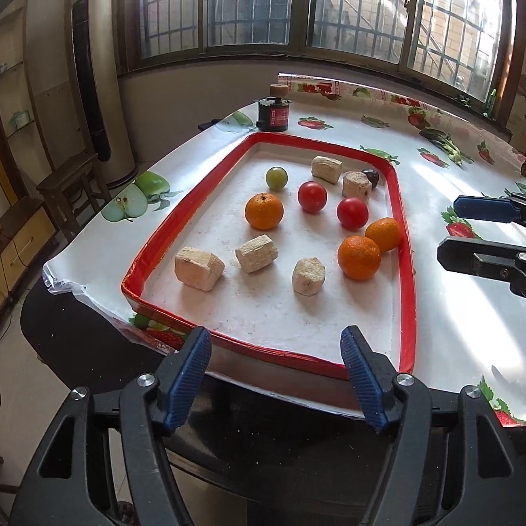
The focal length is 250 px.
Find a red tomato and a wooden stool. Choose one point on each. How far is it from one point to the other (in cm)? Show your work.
Red tomato: at (311, 196), depth ≈ 23.8 cm
Wooden stool: at (77, 167), depth ≈ 98.3 cm
Offset in the image plane ≈ 123.5 cm
Depth offset = 98.3 − 23.8 = 74.5 cm
Straight-line distance = √(offset in the image plane² + depth offset²) = √(123.5² + 74.5²) = 144.2 cm
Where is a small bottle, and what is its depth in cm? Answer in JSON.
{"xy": [272, 108], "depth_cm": 38.1}
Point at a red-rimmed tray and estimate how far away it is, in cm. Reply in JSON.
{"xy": [151, 254], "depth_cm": 18.2}
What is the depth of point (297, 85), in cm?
51.7
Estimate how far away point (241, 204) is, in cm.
26.0
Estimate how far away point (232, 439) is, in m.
0.117
